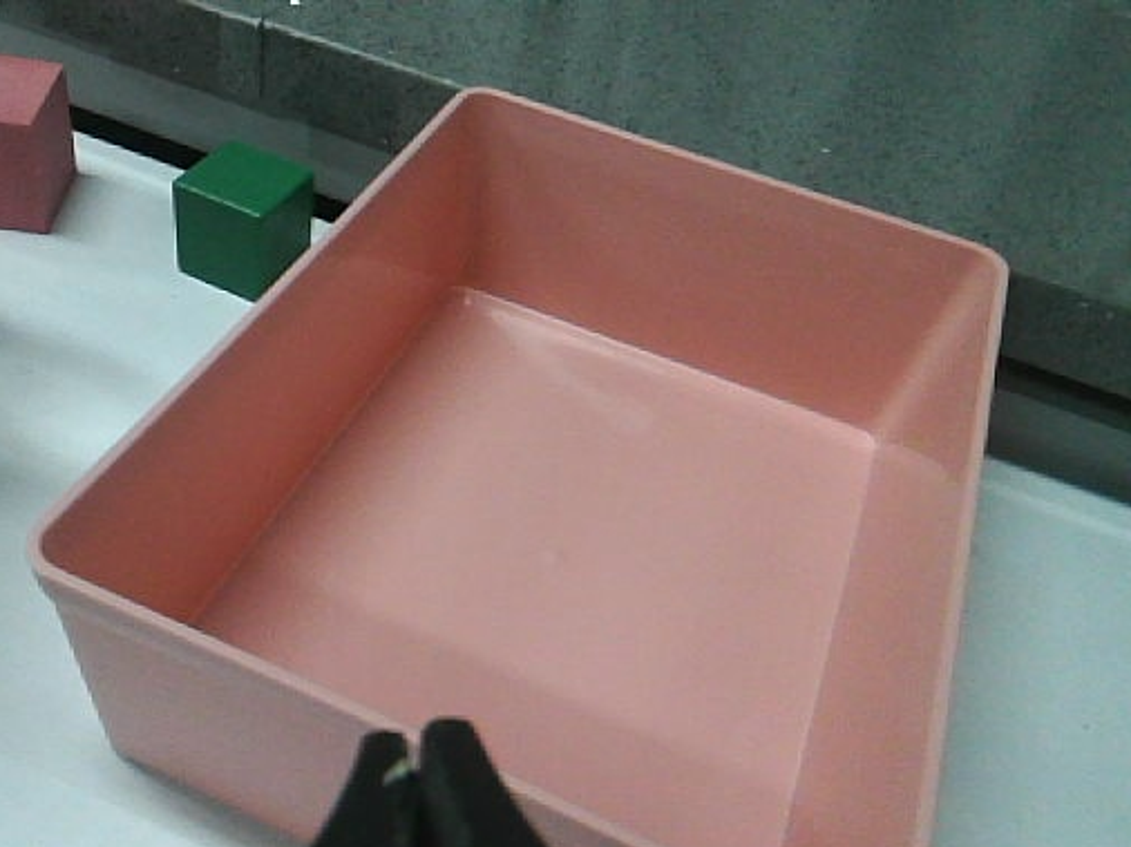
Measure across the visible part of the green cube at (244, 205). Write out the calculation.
True size ≈ 6.8 cm
Edge pixels: (213, 284), (266, 151)
Size in pixels = sqrt((266 - 213)^2 + (284 - 151)^2) = 143 px
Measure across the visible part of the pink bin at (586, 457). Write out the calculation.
True size ≈ 23.8 cm
Edge pixels: (161, 402), (950, 665)
Size in pixels = sqrt((950 - 161)^2 + (665 - 402)^2) = 832 px
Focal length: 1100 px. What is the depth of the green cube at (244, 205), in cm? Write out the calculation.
Distance = focal length * true size / size in pixels = 1100 * 6.8 / 143 = 52.3 cm
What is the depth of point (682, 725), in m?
0.394
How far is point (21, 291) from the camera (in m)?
0.519
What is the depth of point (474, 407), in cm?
49.6
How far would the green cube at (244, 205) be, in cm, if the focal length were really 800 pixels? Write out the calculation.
Distance = focal length * true size / size in pixels = 800 * 6.8 / 143 = 38.0 cm
